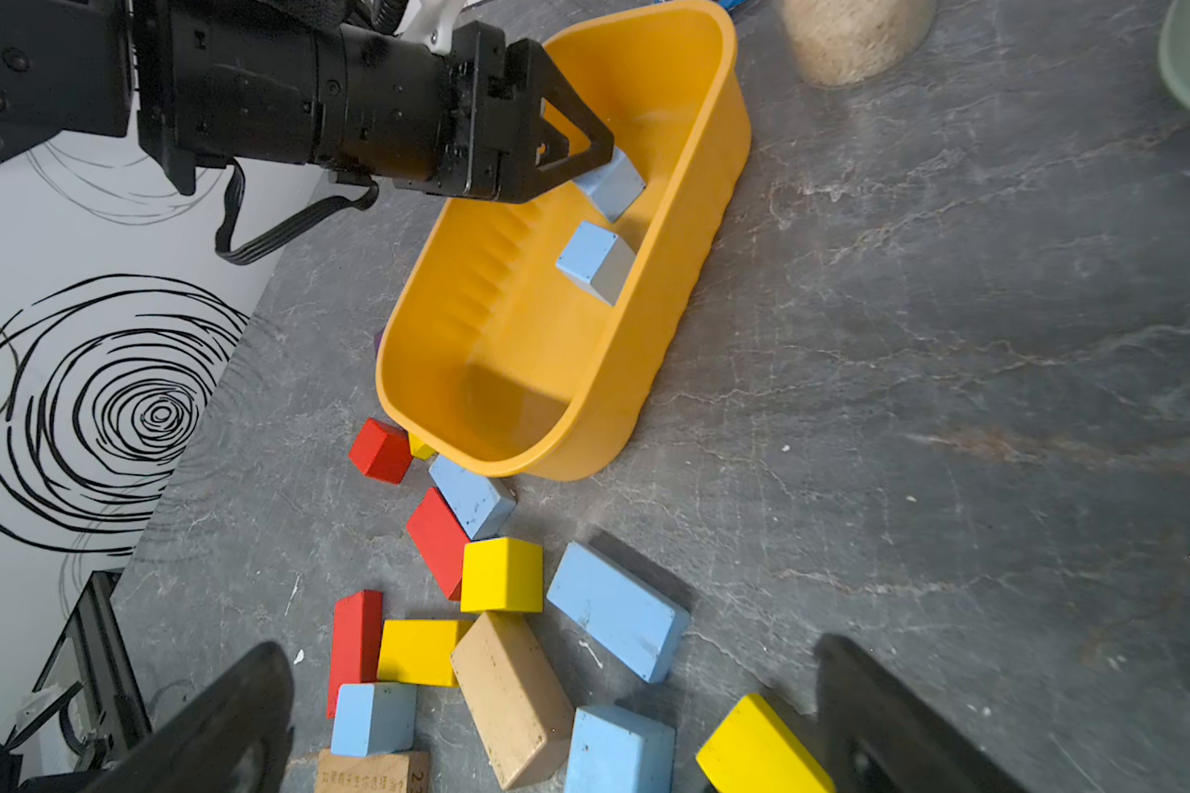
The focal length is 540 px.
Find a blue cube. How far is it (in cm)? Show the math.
Position in the image: (377, 709)
Opposite edges: (335, 719), (415, 719)
Apparent size = 415 - 335 = 80 px
Actual size ≈ 4.1 cm
Depth = focal length × actual size / apparent size = 540 × 4.1 / 80 = 27.7 cm
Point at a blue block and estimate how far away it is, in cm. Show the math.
Position in the image: (618, 609)
Opposite edges: (555, 572), (674, 651)
Apparent size = √((674 - 555)² + (651 - 572)²) = 143 px
Actual size ≈ 6.2 cm
Depth = focal length × actual size / apparent size = 540 × 6.2 / 143 = 23.4 cm
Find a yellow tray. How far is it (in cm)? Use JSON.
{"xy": [516, 370], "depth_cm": 33.9}
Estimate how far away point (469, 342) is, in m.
0.362
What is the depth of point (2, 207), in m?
0.537
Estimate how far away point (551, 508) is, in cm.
29.0
